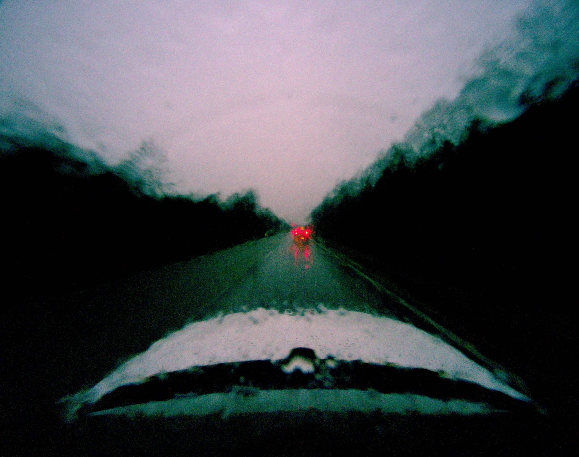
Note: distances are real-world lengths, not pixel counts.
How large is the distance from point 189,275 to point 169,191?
16109 millimetres

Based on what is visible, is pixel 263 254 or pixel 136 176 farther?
pixel 136 176

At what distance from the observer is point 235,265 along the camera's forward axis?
9.14m

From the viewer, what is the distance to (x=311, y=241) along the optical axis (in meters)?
23.5

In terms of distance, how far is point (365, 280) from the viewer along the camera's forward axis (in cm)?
654

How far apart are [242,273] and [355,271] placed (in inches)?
156

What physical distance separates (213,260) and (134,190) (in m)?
8.08

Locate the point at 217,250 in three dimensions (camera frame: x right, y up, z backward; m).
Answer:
(-5.54, -1.68, -15.71)

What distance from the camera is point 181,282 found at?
20.8ft

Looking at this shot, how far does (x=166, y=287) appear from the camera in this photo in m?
5.85

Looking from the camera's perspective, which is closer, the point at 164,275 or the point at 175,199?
the point at 164,275

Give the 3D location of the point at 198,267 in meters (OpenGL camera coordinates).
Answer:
(-3.89, -1.64, -8.89)

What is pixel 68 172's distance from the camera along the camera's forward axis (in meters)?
9.87

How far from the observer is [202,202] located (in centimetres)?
2471

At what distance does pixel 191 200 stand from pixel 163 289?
1766 cm

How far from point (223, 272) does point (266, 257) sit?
4.19 meters

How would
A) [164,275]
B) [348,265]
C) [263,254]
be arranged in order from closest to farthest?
[164,275] < [348,265] < [263,254]

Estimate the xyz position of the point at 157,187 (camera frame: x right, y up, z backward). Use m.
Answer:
(-11.97, 3.49, -19.03)

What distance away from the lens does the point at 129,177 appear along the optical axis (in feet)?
44.1

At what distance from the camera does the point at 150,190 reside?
1585 cm

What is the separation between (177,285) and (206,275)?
4.64ft

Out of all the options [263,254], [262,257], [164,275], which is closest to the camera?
[164,275]
